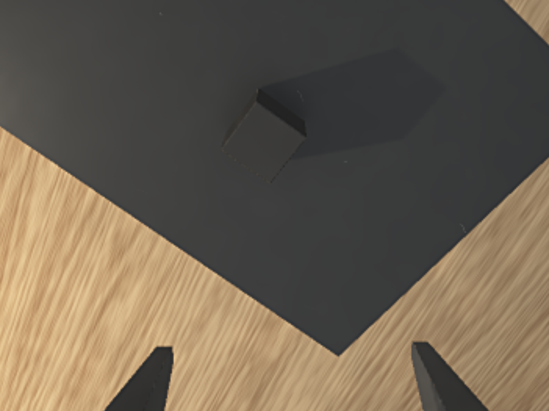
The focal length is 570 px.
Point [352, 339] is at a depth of 466 millimetres.
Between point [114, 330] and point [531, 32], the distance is 380 millimetres.
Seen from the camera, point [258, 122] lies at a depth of 352 millimetres.
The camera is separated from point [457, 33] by 365 millimetres.
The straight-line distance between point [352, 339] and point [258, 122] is 211 millimetres.
